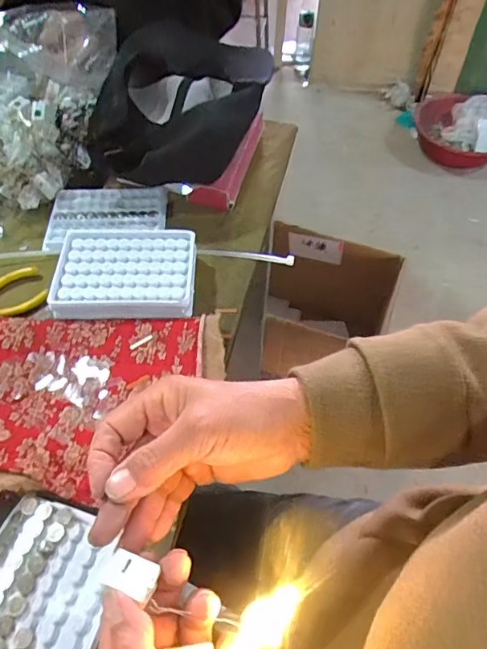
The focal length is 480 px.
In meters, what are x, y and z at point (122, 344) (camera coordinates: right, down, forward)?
(-0.108, 0.018, 0.428)

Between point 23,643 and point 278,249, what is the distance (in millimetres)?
923

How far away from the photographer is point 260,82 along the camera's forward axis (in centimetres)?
52.8

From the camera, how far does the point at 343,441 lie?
0.29 m

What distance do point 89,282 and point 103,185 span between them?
0.560 feet

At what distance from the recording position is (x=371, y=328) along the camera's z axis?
4.122 feet

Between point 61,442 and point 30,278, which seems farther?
point 30,278

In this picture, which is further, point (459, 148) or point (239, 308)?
point (459, 148)

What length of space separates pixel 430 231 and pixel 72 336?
1.39 metres

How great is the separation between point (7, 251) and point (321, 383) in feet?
1.26

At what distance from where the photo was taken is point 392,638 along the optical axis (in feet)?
0.69

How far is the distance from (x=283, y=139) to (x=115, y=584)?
53.8 cm

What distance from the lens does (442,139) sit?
167.9cm

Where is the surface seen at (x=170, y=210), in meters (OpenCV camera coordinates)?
(-0.084, -0.132, 0.549)

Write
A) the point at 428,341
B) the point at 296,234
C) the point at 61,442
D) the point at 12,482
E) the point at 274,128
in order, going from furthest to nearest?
the point at 296,234 → the point at 274,128 → the point at 61,442 → the point at 12,482 → the point at 428,341

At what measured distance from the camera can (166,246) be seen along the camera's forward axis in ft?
1.55

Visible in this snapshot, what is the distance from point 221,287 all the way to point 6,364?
0.686 ft

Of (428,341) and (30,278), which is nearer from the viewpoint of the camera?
(428,341)

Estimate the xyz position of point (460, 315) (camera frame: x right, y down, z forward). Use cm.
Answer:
(64.1, -2.7, 141.2)

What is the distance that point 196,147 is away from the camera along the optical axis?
522 mm

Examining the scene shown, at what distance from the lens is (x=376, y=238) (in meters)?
1.58

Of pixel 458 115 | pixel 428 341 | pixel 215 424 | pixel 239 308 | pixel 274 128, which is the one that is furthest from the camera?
pixel 458 115

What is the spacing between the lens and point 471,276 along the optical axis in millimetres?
1444
